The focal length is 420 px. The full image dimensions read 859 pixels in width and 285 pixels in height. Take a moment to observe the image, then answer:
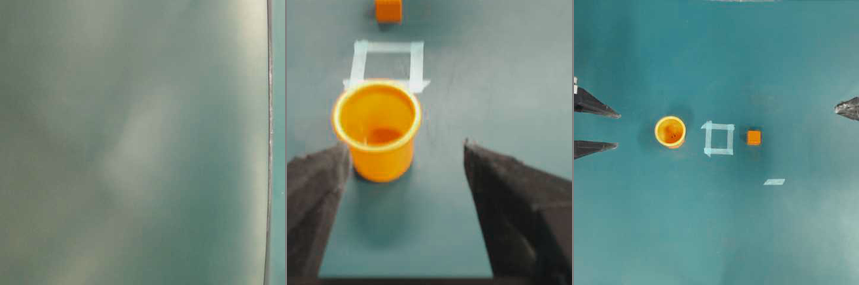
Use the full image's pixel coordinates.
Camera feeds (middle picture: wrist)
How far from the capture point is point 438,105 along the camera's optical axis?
1.119ft

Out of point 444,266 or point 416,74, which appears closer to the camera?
point 444,266

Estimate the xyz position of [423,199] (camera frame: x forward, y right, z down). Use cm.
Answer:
(28.6, -0.4, 3.9)

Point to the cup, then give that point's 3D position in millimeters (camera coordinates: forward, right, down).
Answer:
(376, 129), at (306, -39, -9)

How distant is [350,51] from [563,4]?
223 millimetres

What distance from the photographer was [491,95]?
0.350 m

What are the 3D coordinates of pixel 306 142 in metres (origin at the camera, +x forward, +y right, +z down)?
(0.313, -0.094, 0.000)

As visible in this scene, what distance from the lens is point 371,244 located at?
26.4 cm

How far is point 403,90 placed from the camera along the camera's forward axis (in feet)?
0.869

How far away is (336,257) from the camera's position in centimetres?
25.7

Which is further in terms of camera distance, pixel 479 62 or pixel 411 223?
pixel 479 62

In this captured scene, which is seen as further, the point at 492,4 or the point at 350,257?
the point at 492,4

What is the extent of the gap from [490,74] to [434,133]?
8.4cm

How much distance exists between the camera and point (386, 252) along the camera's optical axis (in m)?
0.261

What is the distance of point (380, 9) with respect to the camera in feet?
1.282

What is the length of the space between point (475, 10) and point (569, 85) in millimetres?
127

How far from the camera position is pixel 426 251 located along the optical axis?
263mm

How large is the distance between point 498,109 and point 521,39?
9.4cm
